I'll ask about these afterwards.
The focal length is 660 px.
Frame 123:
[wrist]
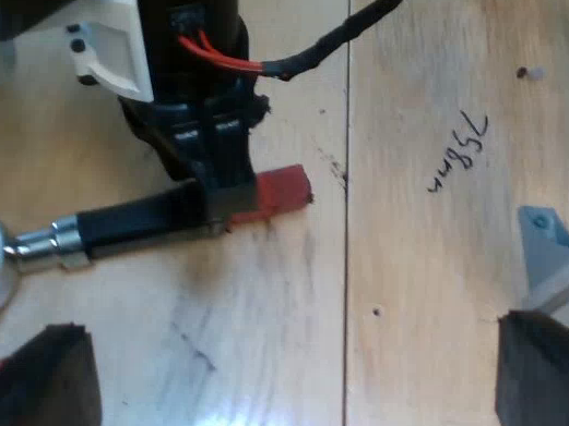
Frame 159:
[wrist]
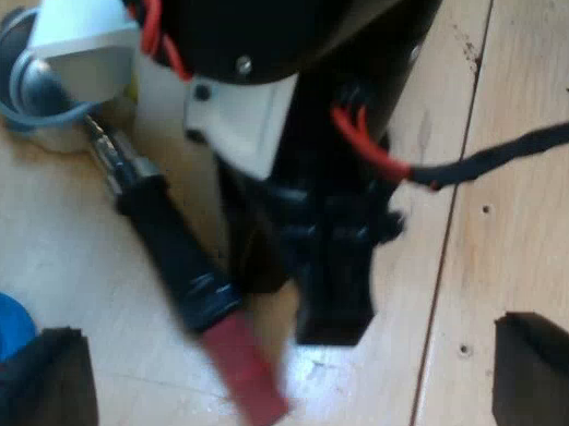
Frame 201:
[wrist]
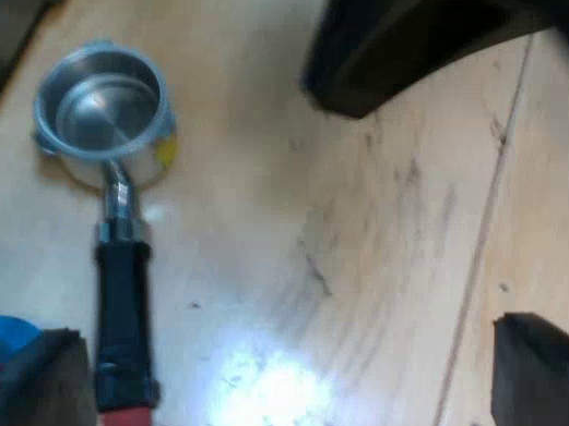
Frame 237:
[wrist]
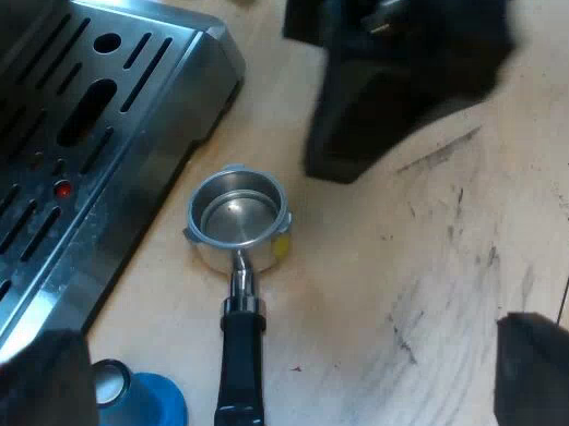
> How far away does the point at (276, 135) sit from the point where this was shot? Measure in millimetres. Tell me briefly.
It's about 454 mm away.
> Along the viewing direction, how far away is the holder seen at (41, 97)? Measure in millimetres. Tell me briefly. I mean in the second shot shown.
Somewhere near 293 mm.
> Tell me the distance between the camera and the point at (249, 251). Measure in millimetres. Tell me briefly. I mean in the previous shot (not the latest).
The point at (249, 251) sits about 317 mm away.
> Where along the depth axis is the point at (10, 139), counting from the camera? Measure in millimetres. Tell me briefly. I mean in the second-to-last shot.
It's about 320 mm away.
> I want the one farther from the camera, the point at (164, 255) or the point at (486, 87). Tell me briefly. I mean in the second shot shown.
The more distant is the point at (486, 87).
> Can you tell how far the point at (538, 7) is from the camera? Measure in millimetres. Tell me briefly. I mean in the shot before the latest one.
Close to 144 mm.
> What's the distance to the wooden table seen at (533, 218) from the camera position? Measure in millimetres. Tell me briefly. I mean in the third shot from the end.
Maybe 323 mm.
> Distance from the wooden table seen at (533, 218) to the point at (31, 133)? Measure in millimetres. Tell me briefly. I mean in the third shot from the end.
Roughly 236 mm in a straight line.
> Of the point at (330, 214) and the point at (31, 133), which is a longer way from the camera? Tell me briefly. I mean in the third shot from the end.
The point at (31, 133) is farther.
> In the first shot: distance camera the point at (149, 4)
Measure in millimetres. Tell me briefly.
The camera is 219 mm from the point at (149, 4).
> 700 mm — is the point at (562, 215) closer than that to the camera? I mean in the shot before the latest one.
yep
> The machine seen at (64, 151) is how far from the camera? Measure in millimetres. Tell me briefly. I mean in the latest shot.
The machine seen at (64, 151) sits about 392 mm away.
